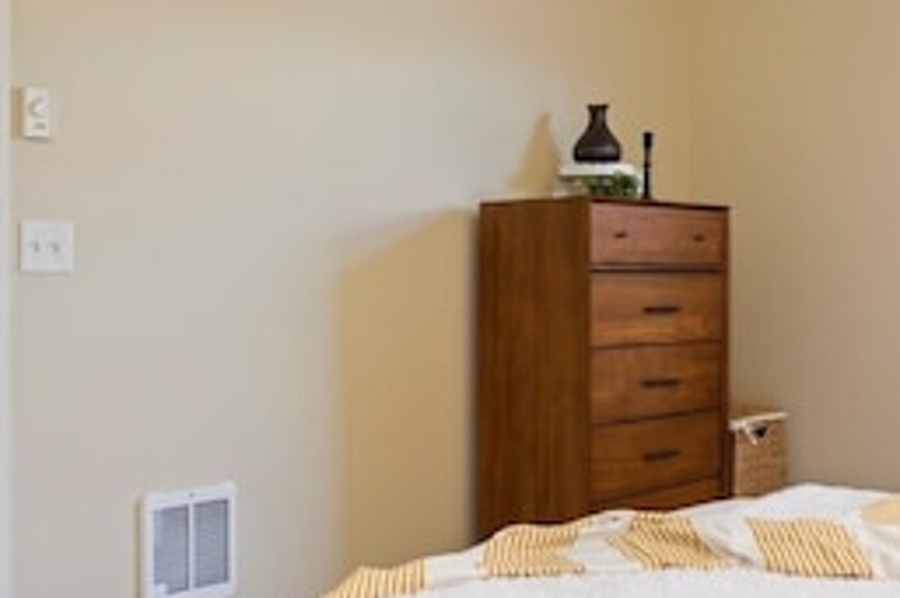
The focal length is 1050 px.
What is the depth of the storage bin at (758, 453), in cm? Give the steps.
Edges: (758, 410), (758, 496)
Physical span ≈ 28.3 cm
Span in pixels = 496 − 410 = 86 px
Depth = focal length × physical span ÷ span in pixels = 1050 × 28.3 ÷ 86 = 345.5 cm
